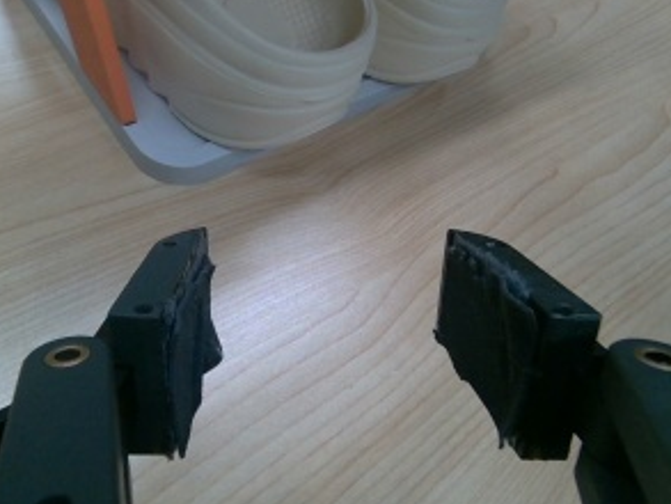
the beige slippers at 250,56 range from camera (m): 0.177
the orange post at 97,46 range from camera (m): 0.182
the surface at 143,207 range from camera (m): 0.197
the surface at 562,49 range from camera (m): 0.367
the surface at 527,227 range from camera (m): 0.268
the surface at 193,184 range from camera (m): 0.210
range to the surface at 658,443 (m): 0.059
